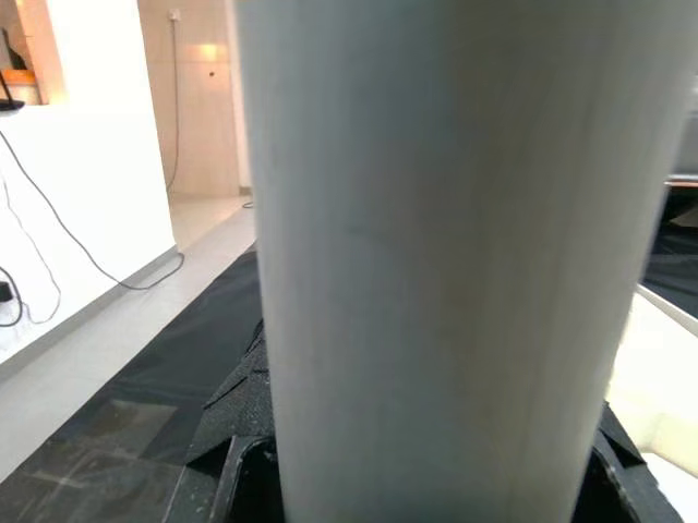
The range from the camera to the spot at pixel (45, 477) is 284 millimeters.
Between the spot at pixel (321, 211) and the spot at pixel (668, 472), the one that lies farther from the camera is the spot at pixel (668, 472).
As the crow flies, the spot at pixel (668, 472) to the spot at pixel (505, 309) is 294 millimeters.
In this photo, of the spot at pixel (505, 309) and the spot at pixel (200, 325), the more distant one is the spot at pixel (200, 325).
